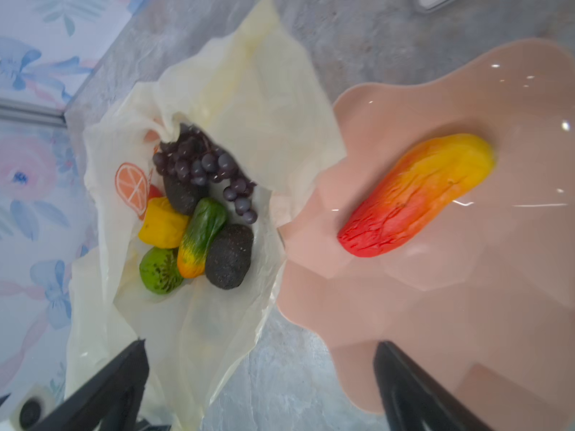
If someone meant to list the red-and-yellow fruit at [417, 195] and the grapes at [207, 164] from right to left but mistakenly went left to right, which would they name first, the grapes at [207, 164] or the red-and-yellow fruit at [417, 195]?
Answer: the grapes
Turning the picture a quarter turn clockwise, is the red-and-yellow fruit at [417, 195] then below or above the grapes at [207, 164]?
Answer: below
Between the pink plate at [496, 299] and the image centre, which has the smaller pixel x-coordinate, the object or the centre?
Answer: the centre
If depth is the z coordinate along the optical axis, pointing away from the lens, is the depth of the red-and-yellow fruit at [417, 195] lower than that of the grapes at [207, 164]?
Answer: yes
Would lifting the pink plate at [496, 299] straight up in the picture leave it on the left side of the image?
Answer: no
